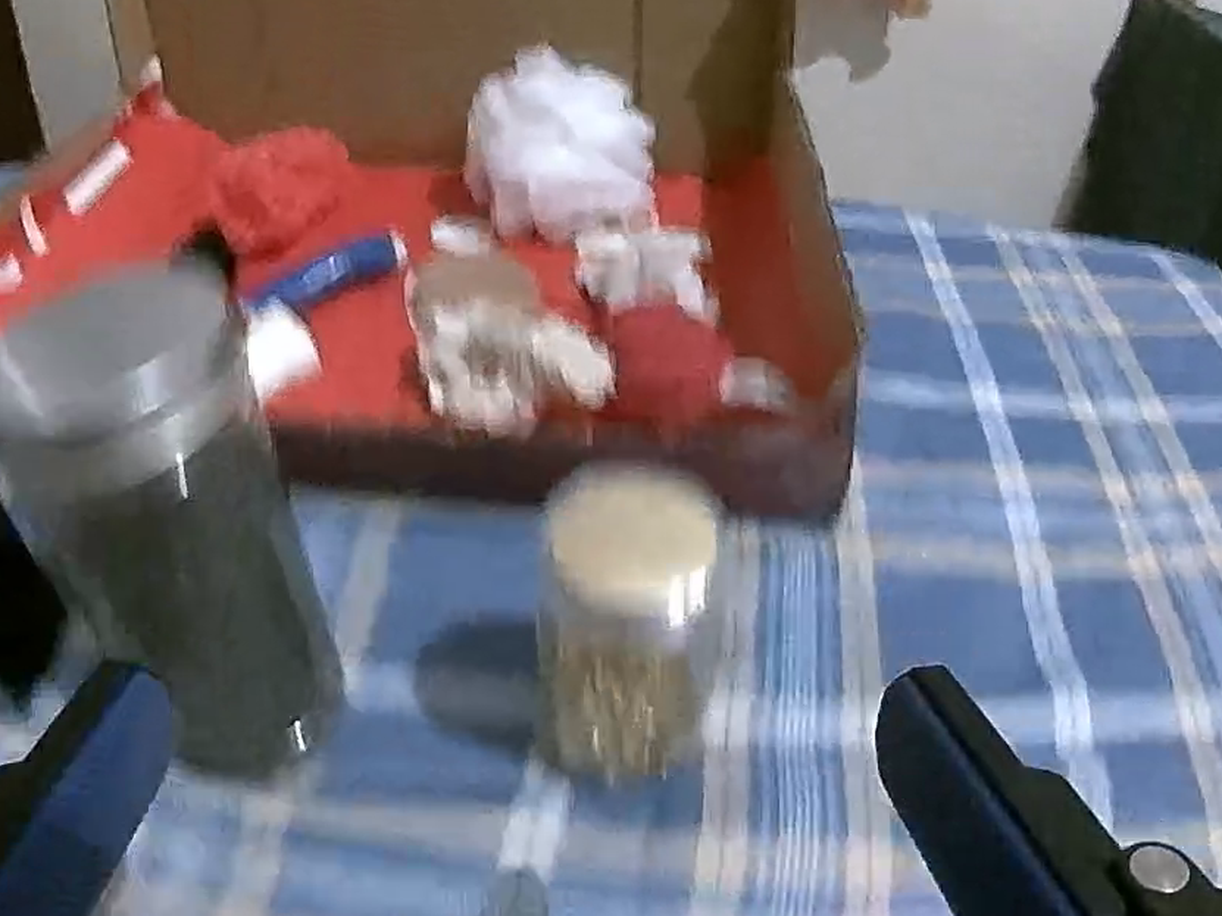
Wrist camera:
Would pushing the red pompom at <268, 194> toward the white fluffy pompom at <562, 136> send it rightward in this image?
yes
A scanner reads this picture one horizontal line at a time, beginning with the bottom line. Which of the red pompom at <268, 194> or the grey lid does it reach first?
the grey lid
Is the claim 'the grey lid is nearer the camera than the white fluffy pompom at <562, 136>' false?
no
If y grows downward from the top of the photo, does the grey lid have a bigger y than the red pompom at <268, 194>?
yes
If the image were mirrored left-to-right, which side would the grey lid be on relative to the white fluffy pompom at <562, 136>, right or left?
right
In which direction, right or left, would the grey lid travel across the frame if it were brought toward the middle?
right
